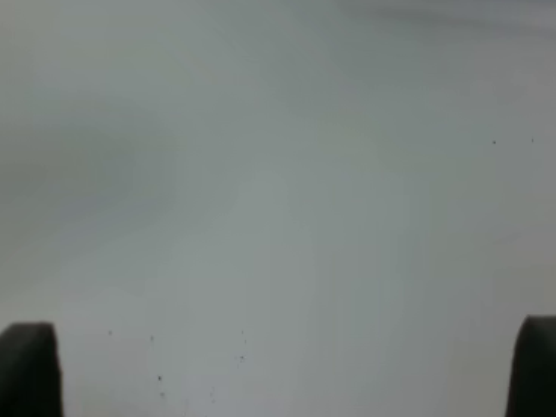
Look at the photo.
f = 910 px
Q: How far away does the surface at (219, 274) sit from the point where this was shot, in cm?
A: 38.4 cm
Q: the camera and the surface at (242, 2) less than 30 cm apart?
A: no
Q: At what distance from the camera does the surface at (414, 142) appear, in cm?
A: 42.5 cm
